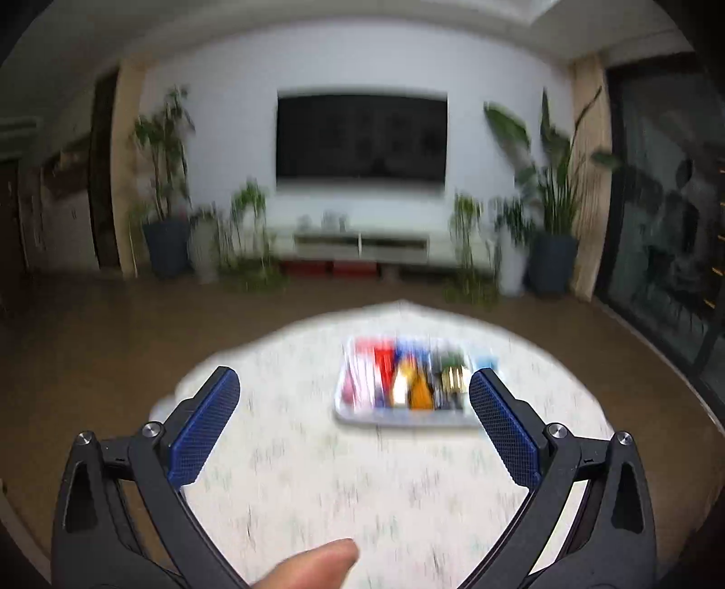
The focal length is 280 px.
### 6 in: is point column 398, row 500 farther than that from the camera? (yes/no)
yes

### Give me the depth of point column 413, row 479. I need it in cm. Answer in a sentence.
Point column 413, row 479 has a depth from the camera of 27.5 cm.

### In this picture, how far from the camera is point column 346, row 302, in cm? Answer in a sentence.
Point column 346, row 302 lies at roughly 183.3 cm from the camera.

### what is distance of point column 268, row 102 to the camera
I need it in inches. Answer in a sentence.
Point column 268, row 102 lies at roughly 70.7 in from the camera.

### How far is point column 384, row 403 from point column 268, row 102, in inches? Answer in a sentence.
Measured in 3D, the distance from point column 384, row 403 to point column 268, row 102 is 91.3 in.

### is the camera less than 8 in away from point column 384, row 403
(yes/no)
no

